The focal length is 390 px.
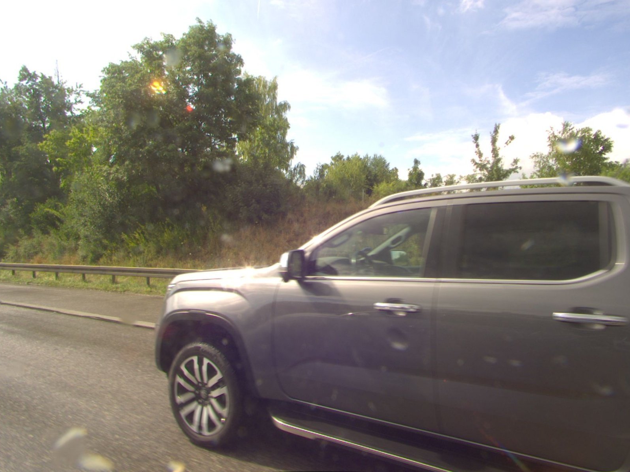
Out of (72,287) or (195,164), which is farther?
(195,164)

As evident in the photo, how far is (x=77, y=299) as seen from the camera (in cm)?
1117

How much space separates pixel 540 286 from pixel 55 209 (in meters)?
29.8

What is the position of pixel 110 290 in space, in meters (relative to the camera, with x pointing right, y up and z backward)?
(-7.10, -1.81, -13.39)

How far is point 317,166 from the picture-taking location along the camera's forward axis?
20795 mm

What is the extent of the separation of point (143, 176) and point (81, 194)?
4.54m

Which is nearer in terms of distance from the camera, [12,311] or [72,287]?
[12,311]

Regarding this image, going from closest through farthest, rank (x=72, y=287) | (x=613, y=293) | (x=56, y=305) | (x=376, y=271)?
(x=613, y=293) → (x=376, y=271) → (x=56, y=305) → (x=72, y=287)

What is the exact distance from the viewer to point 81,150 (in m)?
26.8

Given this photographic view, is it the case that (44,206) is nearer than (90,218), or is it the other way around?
(90,218)

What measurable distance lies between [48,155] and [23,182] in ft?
9.94

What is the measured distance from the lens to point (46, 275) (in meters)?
17.5

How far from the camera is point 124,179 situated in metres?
19.7

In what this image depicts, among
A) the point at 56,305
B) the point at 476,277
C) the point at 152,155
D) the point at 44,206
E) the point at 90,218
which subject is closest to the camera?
the point at 476,277

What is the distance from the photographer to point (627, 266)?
69.8 inches

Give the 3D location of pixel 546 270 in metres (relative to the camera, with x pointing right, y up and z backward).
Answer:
(1.09, -0.16, -1.82)

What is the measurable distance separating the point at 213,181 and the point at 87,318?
46.5ft

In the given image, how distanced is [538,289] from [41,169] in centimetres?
3432

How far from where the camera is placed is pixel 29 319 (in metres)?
8.04

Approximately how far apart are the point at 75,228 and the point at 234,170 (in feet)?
32.9

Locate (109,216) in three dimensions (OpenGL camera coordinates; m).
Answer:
(-11.40, 1.04, -21.52)

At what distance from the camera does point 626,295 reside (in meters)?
1.68

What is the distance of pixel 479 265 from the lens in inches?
81.5
